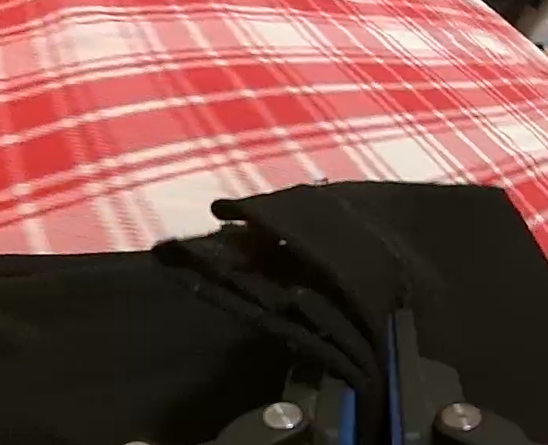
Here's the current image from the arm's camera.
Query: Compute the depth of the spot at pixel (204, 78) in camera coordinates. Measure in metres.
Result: 0.312 m.
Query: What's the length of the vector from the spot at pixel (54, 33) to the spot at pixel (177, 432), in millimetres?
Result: 277 mm
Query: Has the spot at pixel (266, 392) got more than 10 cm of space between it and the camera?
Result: yes
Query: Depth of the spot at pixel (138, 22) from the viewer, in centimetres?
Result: That's 33.2 cm.
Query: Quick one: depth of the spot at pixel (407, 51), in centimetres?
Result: About 43.5 cm from the camera.
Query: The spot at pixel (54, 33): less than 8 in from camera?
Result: no
